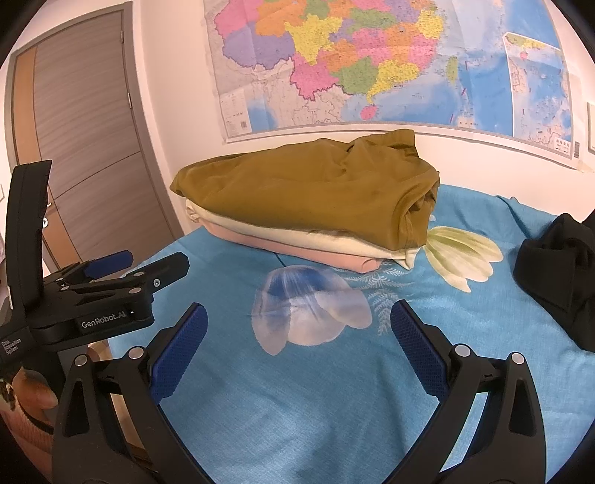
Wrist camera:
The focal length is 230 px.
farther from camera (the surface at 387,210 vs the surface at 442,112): the surface at 442,112
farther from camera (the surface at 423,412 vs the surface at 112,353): the surface at 112,353
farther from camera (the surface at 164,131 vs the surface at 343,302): the surface at 164,131
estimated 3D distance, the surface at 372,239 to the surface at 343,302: 7.3 centimetres
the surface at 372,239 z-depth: 22.1 centimetres
